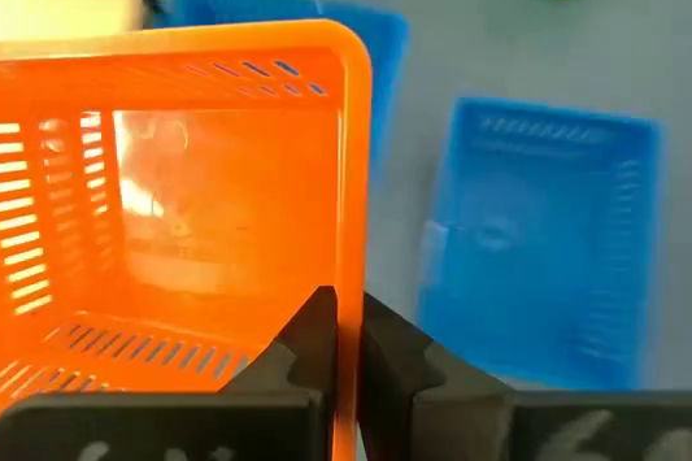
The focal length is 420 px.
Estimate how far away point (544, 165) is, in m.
0.289
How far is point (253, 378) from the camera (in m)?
0.061
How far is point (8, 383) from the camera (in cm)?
15.6
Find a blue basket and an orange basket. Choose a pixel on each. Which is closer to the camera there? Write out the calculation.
Blue basket: pixel (539, 235), depth ≈ 28.6 cm
Orange basket: pixel (126, 174), depth ≈ 18.9 cm
Compare the depths: 18.9 < 28.6
Closer to the camera: orange basket
